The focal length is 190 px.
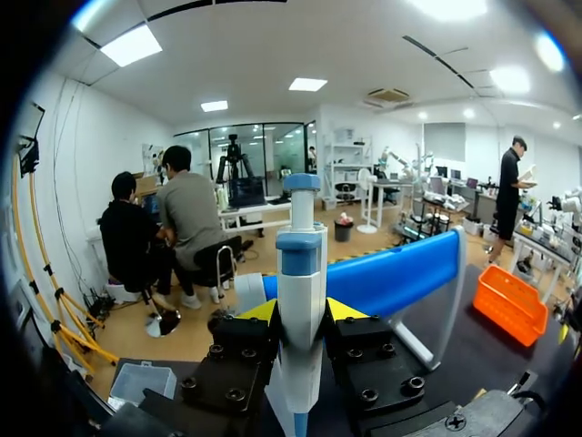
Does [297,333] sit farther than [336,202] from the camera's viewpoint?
No

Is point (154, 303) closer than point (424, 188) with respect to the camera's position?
Yes

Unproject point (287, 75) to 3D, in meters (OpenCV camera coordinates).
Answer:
(-0.210, -2.537, 2.470)

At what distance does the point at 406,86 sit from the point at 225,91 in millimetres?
3421

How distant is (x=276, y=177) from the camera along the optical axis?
5624 millimetres

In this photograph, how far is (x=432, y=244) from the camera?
190 millimetres

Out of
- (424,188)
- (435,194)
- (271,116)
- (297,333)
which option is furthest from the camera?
(271,116)

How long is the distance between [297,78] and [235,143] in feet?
5.11

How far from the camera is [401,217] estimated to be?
2992mm

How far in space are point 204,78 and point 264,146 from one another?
3085 millimetres

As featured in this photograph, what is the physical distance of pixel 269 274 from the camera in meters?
1.96

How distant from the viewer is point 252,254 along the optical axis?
239.5 cm

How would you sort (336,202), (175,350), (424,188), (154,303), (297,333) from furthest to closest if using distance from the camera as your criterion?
1. (336,202)
2. (424,188)
3. (154,303)
4. (175,350)
5. (297,333)

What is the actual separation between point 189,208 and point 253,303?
1.07 m

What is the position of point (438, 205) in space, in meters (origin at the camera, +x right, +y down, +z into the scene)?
(1.331, -0.216, 1.506)

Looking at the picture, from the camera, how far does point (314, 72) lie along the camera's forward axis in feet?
7.78

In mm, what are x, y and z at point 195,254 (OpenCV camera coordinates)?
(-537, 136, 875)

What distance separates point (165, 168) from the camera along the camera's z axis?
1.04 meters

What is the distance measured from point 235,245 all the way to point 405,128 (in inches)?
230.56

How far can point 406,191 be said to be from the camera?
3960 millimetres

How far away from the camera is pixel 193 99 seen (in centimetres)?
286.8

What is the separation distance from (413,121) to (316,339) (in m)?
6.53

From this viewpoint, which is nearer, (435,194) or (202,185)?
(202,185)
